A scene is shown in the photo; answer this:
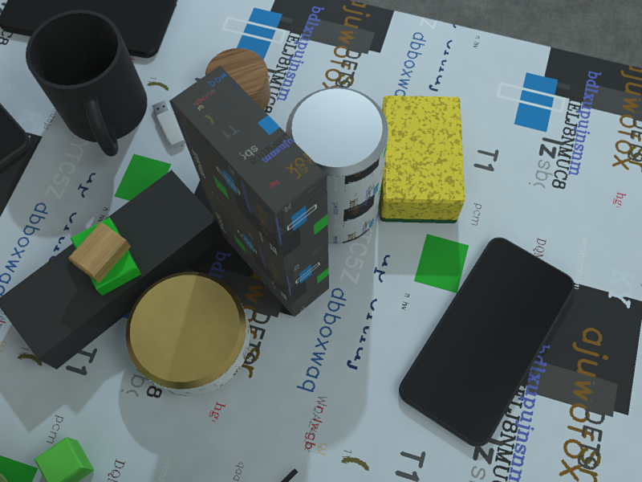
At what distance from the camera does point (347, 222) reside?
0.504 meters

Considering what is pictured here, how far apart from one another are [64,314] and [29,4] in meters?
0.312

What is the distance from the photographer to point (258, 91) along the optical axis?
1.844 ft

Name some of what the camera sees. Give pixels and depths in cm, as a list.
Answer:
- mug (80, 60): 58.4 cm
- phone (486, 341): 50.4 cm

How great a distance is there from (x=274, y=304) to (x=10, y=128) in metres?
0.272

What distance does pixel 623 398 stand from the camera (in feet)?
1.625

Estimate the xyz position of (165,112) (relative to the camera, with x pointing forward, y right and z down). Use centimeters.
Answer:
(58.3, -13.1, -10.8)

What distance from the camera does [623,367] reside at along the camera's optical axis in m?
0.504

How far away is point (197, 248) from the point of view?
1.736ft

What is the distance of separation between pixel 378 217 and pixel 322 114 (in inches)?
5.14

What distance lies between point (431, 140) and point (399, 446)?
0.227 metres

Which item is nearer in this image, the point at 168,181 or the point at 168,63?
the point at 168,181

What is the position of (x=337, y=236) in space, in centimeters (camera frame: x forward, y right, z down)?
(52.5, 1.2, -0.3)

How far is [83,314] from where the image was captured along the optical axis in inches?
19.25

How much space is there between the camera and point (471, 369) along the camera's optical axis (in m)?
0.497

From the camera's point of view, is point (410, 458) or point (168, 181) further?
point (168, 181)

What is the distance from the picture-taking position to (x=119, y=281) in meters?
0.489
